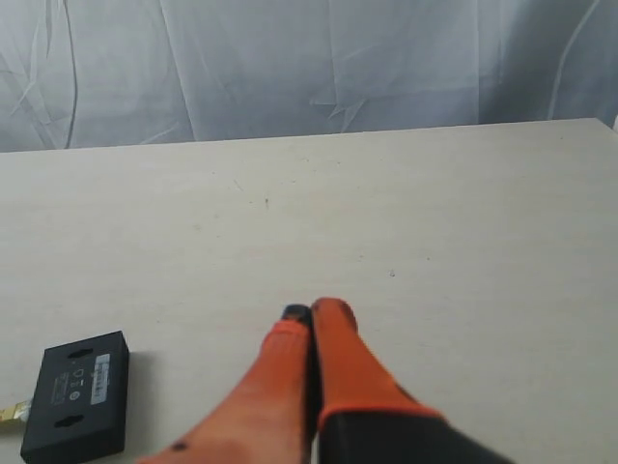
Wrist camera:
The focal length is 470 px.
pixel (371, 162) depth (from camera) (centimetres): 60.1
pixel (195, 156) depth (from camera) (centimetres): 67.0
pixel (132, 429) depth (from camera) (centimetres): 30.9
